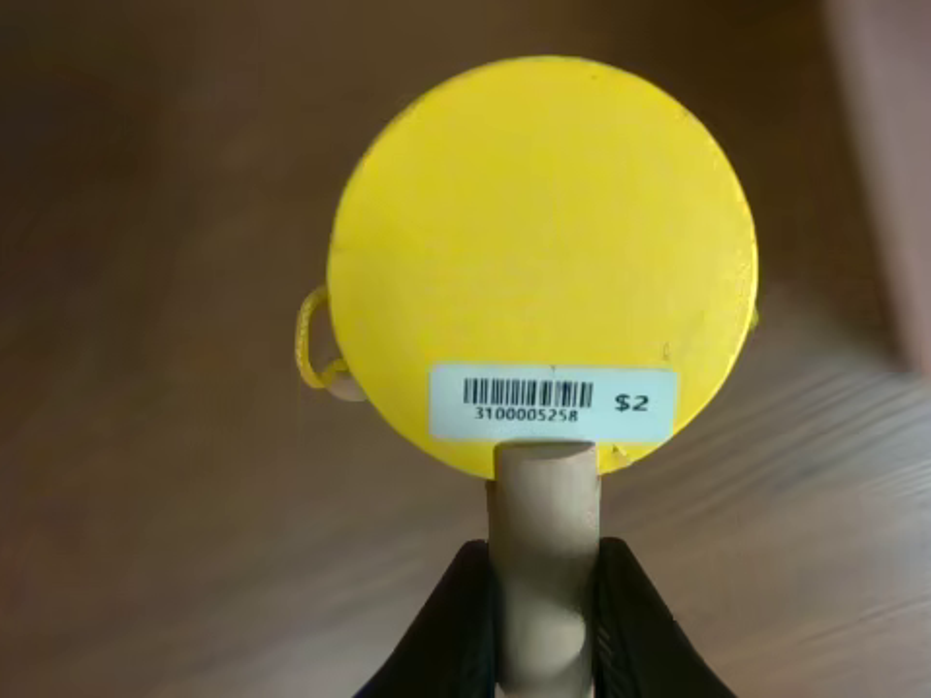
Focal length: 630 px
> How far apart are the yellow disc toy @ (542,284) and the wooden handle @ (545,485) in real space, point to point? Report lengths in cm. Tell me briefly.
Looks like 2.4 centimeters.
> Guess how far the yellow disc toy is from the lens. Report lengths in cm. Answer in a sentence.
I'd say 7.2 centimeters.
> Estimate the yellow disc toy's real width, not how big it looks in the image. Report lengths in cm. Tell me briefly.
4.8 centimeters wide.
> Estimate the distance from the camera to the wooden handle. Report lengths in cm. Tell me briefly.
Approximately 7.4 centimeters.
